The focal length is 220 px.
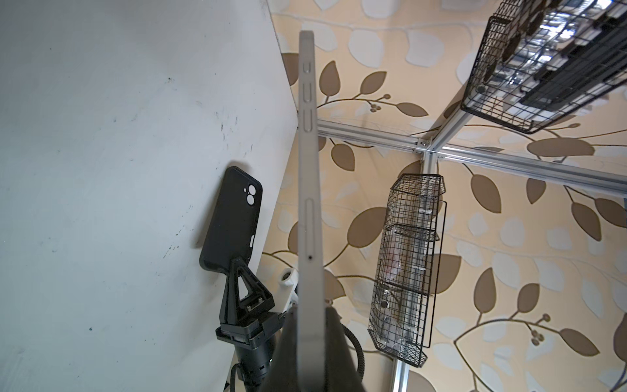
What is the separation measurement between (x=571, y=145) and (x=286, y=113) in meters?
0.695

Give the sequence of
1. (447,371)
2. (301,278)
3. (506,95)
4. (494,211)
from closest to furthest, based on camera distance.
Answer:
(301,278)
(506,95)
(447,371)
(494,211)

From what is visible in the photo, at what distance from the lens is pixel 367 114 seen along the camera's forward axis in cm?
61.3

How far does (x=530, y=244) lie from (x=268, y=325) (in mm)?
712

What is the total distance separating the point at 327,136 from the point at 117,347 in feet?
2.116

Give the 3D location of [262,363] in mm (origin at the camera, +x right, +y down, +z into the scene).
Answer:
(-67, 205, 287)

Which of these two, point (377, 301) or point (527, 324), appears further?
point (527, 324)

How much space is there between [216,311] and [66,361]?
243mm

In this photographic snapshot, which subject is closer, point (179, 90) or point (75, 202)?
point (75, 202)

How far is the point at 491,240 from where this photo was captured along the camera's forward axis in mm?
598

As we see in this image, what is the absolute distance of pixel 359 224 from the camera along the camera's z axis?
647mm

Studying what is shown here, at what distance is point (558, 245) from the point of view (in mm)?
583

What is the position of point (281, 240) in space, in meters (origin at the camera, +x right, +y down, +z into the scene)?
(-0.095, 0.123, 0.655)

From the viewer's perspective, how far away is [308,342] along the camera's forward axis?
62mm

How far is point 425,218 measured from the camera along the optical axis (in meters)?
0.589

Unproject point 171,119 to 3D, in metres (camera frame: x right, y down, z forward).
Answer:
(-0.146, -0.074, 0.226)

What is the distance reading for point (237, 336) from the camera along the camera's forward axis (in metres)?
0.281

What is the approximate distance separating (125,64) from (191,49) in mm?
79

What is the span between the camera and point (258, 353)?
11.24 inches

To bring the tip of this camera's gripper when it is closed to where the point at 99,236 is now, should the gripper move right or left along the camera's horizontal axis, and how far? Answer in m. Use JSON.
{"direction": "left", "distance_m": 0.175}

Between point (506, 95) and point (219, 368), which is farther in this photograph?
point (219, 368)

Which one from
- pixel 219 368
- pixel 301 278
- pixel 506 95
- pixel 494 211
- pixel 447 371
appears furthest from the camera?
pixel 494 211

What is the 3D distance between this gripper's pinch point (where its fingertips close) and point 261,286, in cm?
25.9

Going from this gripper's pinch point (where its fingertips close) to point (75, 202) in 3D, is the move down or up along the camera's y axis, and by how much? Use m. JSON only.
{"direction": "up", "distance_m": 0.047}

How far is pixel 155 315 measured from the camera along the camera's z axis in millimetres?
259

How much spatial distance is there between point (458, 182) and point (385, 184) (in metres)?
0.209

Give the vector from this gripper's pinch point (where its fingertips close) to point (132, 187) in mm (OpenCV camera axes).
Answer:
(-164, -58, 105)
